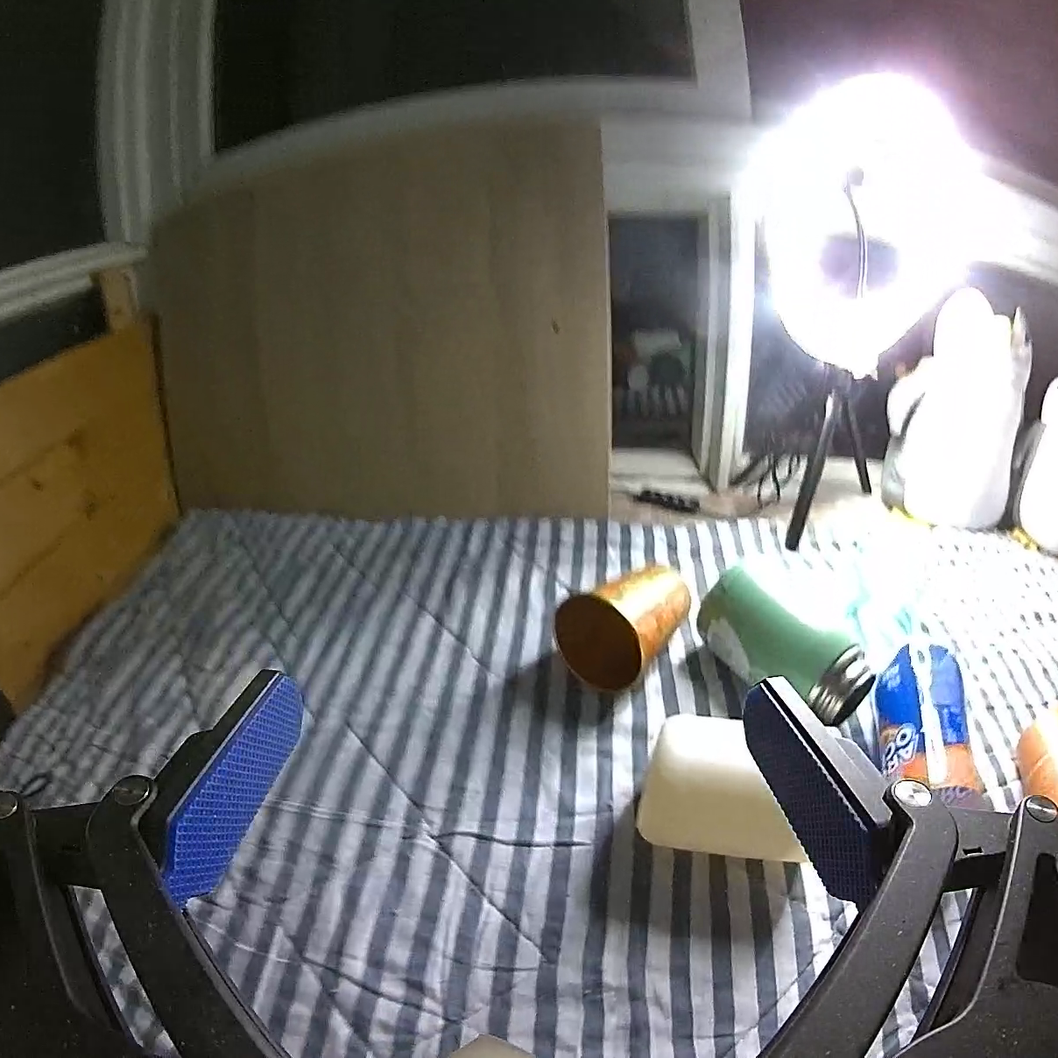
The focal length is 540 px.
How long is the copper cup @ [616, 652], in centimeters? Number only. 9.9
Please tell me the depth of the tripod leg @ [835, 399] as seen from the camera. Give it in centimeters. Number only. 48.5
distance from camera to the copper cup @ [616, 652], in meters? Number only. 0.365
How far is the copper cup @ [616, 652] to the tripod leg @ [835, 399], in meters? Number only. 0.358
